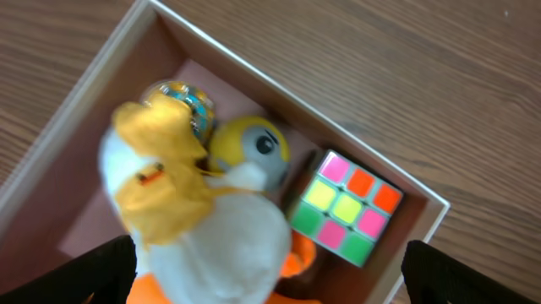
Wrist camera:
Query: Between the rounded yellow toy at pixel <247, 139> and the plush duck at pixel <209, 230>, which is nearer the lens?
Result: plush duck
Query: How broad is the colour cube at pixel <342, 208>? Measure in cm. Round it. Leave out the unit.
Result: 6
